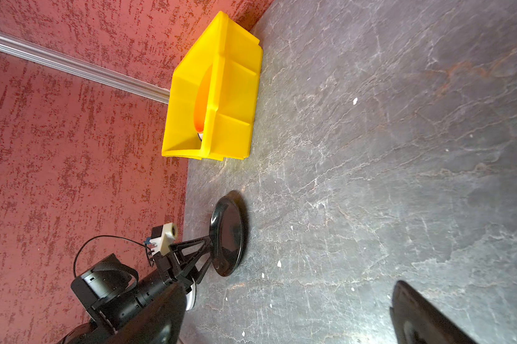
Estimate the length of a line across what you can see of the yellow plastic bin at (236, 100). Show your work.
Real span: about 23.7 cm
Opposite edges: (205, 158), (224, 13)
Apparent span = sqrt((224 - 205)^2 + (158 - 13)^2) = 146 px
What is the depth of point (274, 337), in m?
0.312
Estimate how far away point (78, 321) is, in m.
0.554
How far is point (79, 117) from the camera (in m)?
0.621
